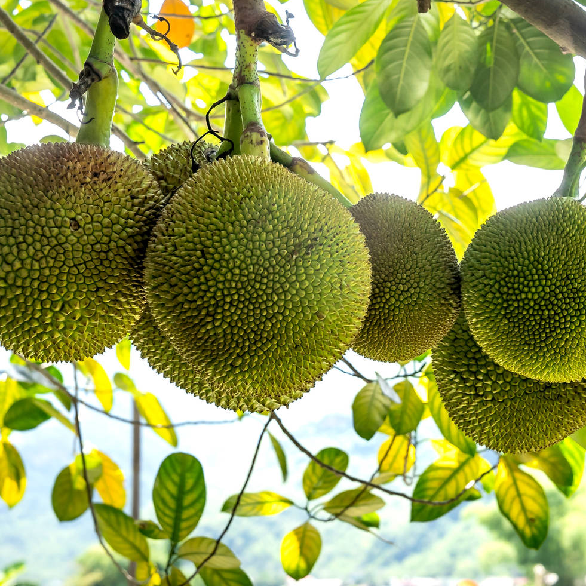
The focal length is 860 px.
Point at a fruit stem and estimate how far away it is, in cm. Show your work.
Position in the image: (100, 88)
Edge pixels: (96, 145), (105, 13)
Span in the image = sqrt((105 - 96)^2 + (145 - 13)^2) = 132 px
True span ≈ 14.0 cm
Distance from the camera = focal length * true span / span in the image = 860 * 14.0 / 132 = 91.2 cm
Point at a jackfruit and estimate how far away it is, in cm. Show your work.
Position in the image: (257, 278)
Edge pixels: (211, 163), (302, 390)
Span in the image = sqrt((302 - 211)^2 + (390 - 163)^2) = 245 px
True span ≈ 23.0 cm
Distance from the camera = focal length * true span / span in the image = 860 * 23.0 / 245 = 80.7 cm
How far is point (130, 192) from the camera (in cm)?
87.5
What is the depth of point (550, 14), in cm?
105.5
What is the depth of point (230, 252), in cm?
79.3
